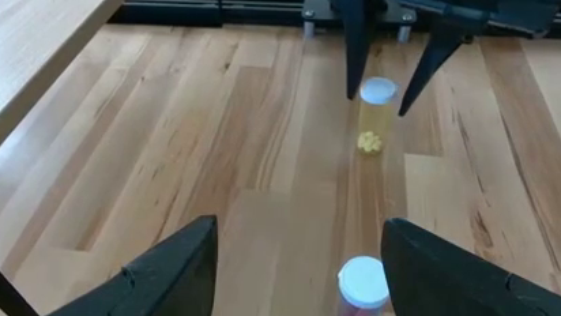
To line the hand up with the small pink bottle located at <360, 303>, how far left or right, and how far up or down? 1.4 inches right, 3.3 inches down.
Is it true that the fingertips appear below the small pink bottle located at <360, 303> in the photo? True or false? False.
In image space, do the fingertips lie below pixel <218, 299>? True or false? False.
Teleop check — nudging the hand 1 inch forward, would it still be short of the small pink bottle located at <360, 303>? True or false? True.
